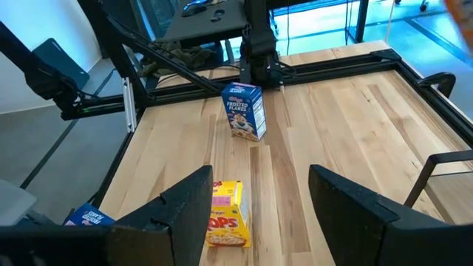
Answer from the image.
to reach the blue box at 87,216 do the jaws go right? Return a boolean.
False
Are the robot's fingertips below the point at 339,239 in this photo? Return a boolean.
False
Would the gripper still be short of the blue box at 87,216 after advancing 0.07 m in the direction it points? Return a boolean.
True
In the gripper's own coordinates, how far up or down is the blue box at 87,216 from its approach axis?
Down by 0.165 m
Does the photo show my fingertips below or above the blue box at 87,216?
Above
